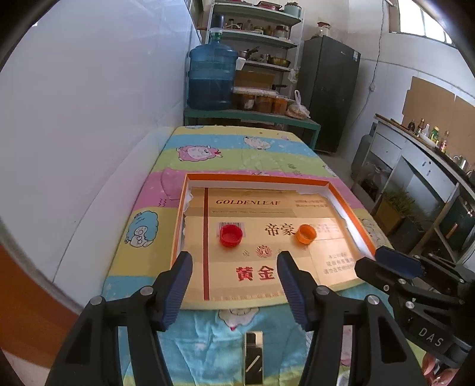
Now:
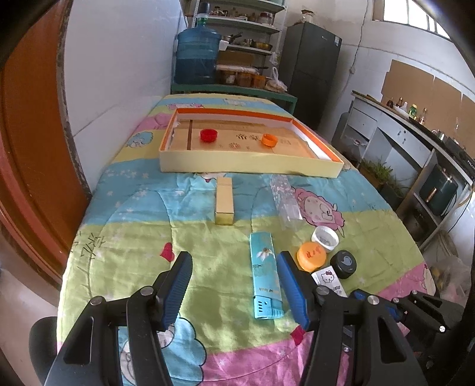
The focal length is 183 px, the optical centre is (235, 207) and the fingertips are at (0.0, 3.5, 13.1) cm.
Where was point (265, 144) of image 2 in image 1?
[301, 241]
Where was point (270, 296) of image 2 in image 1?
out of view
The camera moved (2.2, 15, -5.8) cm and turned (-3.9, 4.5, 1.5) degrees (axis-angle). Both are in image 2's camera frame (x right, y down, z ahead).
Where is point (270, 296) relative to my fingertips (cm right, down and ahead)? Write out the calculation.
In image 1: out of view, so can't triangulate
Depth ~ 12.7 cm
Right of the camera ~ 2.7 cm
Down from the camera ~ 6.9 cm
Offset = (right, down, depth) - fingertips = (2.7, 6.9, 12.7) - (0.0, 3.5, 13.1) = (2.7, 3.4, -0.4) cm
Would closing now pinch that exact spot? no
